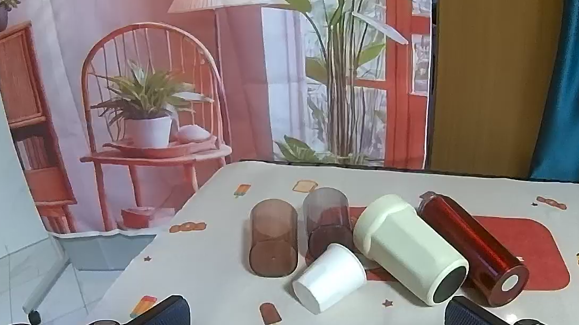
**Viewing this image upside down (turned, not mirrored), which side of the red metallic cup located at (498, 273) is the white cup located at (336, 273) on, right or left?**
right

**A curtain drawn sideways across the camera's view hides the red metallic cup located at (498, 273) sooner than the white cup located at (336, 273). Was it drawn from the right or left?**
right

